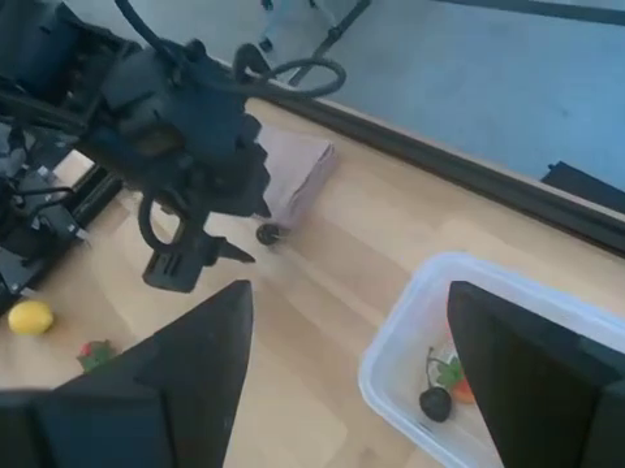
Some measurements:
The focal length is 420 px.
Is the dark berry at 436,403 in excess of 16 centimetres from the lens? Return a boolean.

True

